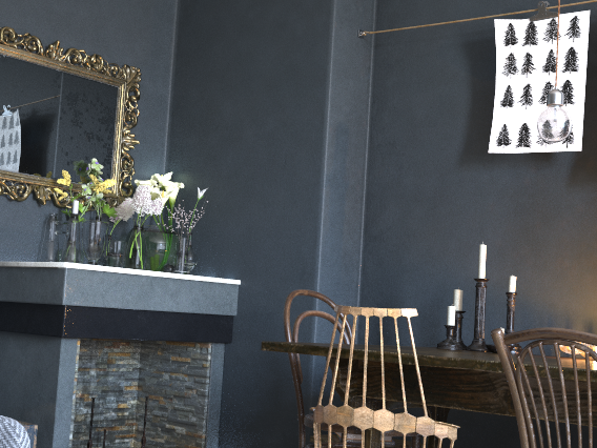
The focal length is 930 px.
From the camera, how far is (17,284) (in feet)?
12.9

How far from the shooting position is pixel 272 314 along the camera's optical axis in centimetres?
429

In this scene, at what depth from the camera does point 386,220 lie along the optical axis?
4.30 meters

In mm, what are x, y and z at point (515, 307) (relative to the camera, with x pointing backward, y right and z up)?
(-3818, 886, -342)

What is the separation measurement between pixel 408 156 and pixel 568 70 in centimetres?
85

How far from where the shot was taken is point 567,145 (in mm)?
3652

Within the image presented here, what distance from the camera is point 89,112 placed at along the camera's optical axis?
4535 mm

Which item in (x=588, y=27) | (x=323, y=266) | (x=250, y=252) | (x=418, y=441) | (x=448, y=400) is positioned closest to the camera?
(x=448, y=400)

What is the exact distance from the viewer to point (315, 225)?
418 cm

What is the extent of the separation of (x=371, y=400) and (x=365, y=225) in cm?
139

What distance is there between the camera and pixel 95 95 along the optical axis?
456 centimetres

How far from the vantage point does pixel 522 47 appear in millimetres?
3831

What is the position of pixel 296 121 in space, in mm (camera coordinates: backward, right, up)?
(-4333, -8, 475)

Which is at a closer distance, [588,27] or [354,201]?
[588,27]

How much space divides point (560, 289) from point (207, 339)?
1.61 meters

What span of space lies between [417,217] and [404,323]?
479mm

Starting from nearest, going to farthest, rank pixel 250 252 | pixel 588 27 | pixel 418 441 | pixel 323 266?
pixel 418 441 < pixel 588 27 < pixel 323 266 < pixel 250 252

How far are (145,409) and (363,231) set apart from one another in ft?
4.27

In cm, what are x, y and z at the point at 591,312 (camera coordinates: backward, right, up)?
(-361, 113, -34)

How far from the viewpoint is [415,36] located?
170 inches

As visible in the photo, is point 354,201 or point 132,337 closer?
point 132,337

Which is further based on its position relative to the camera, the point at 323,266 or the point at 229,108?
the point at 229,108

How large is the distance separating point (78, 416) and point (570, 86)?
2672mm
